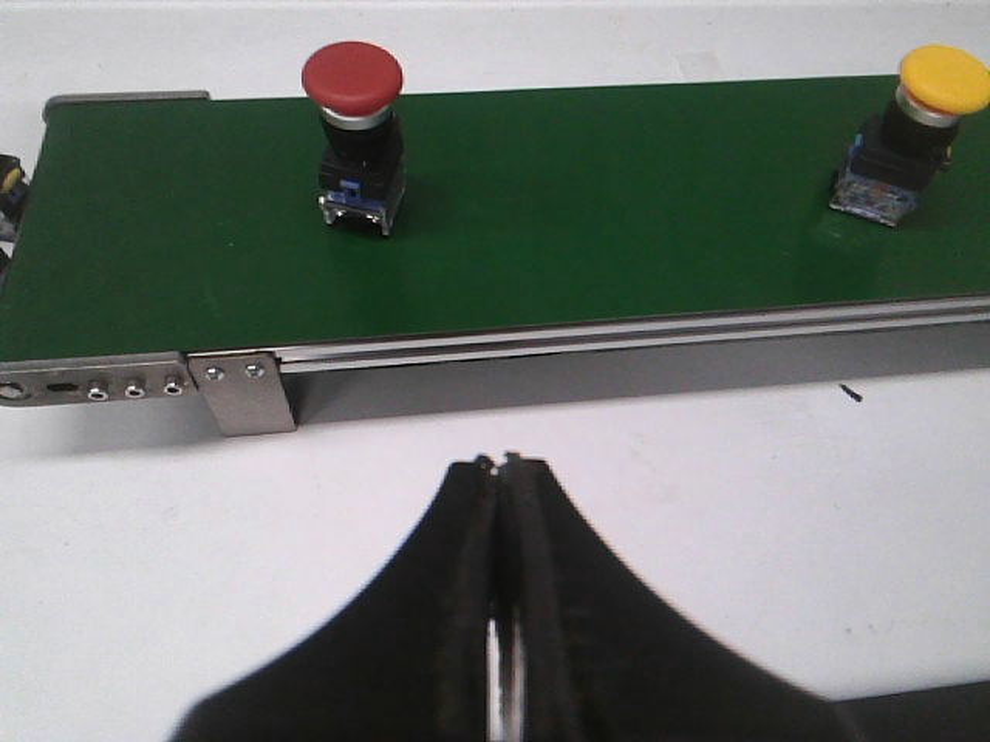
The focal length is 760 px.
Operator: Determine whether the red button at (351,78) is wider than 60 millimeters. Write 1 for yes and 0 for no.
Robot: 0
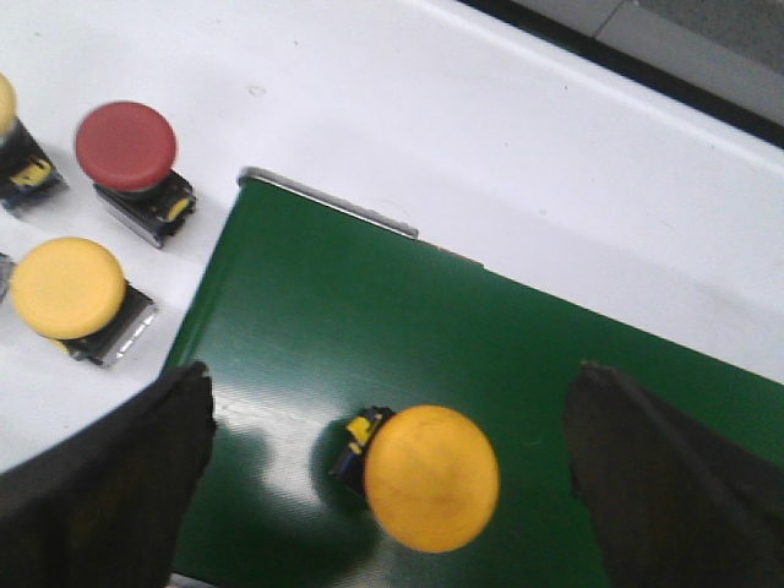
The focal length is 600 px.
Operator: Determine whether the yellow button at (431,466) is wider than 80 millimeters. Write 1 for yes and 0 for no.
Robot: 0
